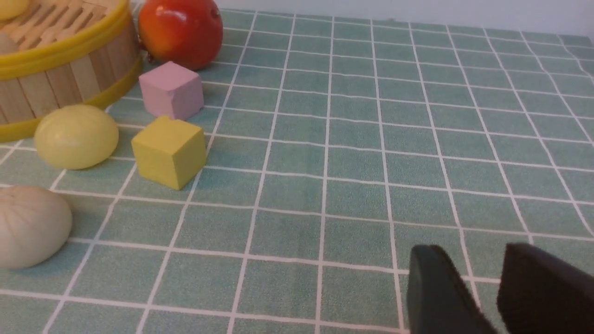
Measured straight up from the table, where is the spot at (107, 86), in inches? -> around 0.7 inches
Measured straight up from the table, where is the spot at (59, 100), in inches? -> around 0.9 inches
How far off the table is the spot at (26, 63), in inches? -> around 2.3 inches
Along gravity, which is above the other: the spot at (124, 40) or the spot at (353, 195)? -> the spot at (124, 40)
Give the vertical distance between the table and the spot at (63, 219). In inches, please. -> around 0.7 inches
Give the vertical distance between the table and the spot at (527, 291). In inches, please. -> around 5.3 inches
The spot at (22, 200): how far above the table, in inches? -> around 1.4 inches
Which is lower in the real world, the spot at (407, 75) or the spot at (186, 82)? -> the spot at (407, 75)
